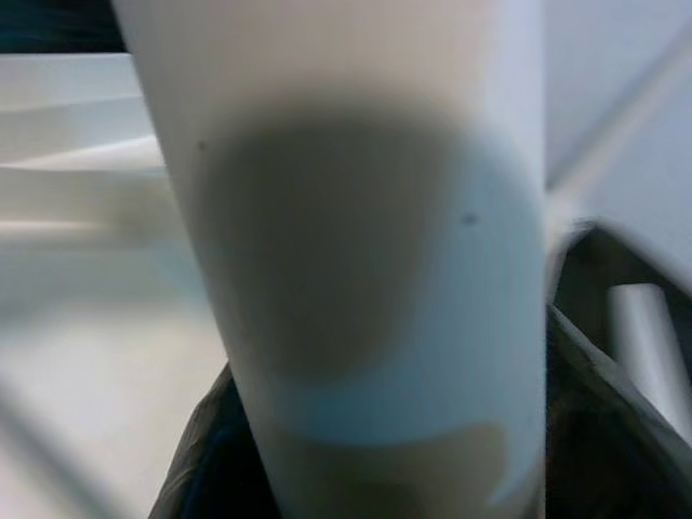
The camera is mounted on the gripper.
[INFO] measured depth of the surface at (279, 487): 6.5 cm.
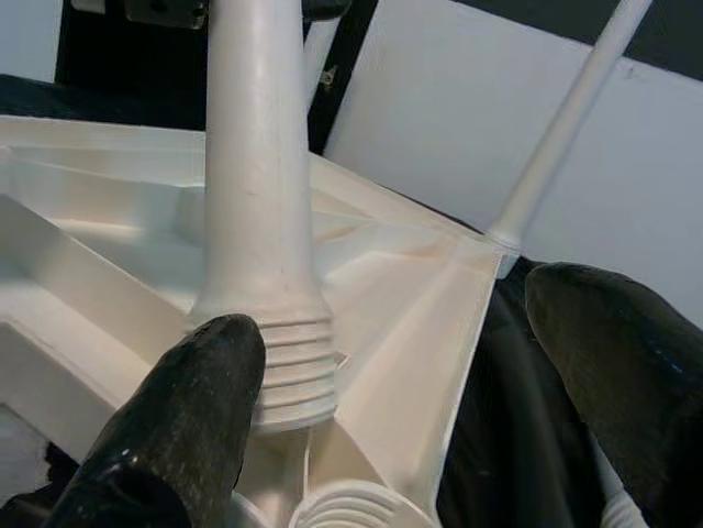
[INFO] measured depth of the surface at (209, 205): 11.9 cm.
